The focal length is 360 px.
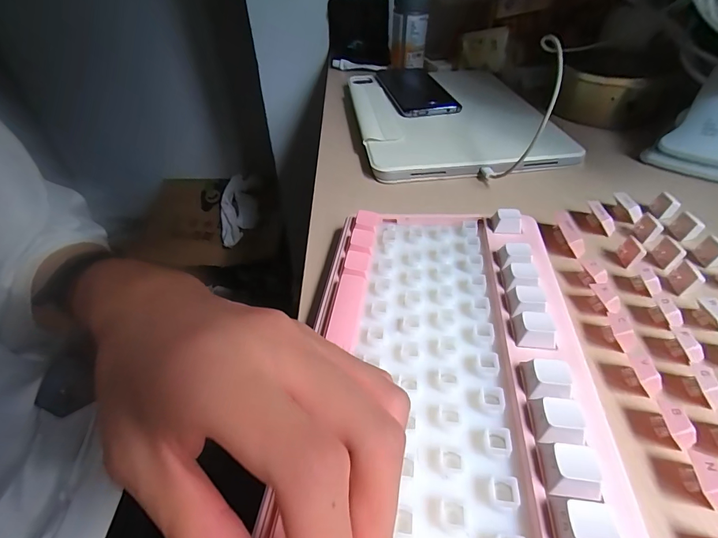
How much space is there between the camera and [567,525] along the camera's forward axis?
4.79 inches

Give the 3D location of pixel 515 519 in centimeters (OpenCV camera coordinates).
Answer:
(5.8, 9.3, 13.4)

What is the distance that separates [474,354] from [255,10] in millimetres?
912

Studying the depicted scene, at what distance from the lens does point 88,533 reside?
10.99 inches

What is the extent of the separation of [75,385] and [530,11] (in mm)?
666

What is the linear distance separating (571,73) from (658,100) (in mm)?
103

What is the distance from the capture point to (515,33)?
1.795ft

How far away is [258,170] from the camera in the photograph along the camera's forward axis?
141.7cm

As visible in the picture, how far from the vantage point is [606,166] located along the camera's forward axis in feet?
1.213

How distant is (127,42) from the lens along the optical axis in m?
1.131

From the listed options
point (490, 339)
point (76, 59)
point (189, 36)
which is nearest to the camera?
point (490, 339)

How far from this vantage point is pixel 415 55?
1.757 feet

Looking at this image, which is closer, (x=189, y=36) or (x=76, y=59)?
(x=189, y=36)

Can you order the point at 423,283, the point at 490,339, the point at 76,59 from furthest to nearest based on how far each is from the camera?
the point at 76,59 > the point at 423,283 > the point at 490,339

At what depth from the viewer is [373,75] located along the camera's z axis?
0.524m

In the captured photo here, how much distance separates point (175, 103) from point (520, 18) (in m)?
1.158

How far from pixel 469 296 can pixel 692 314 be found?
0.474ft

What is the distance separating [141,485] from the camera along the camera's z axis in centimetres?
11.0

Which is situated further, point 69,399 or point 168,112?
point 168,112

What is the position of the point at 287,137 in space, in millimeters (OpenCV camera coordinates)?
(-213, -395, 1085)

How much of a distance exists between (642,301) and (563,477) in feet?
0.546

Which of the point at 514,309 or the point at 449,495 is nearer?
the point at 449,495

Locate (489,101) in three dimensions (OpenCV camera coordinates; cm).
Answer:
(16.8, -21.5, 46.7)
